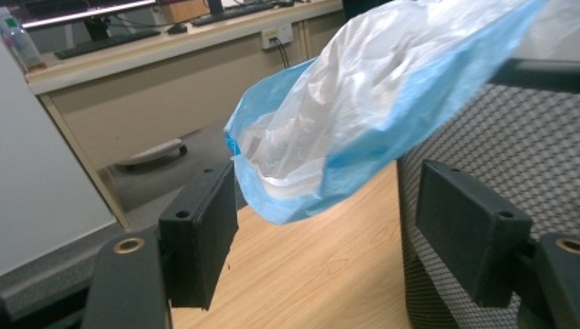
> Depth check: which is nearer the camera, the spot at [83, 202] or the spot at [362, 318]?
The spot at [362, 318]
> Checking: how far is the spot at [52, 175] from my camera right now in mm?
1194 millimetres
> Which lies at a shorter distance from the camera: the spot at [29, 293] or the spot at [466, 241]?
The spot at [466, 241]
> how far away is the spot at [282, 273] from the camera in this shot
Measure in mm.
375 millimetres
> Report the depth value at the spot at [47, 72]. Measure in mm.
1101 millimetres
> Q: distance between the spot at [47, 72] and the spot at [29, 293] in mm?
846 millimetres
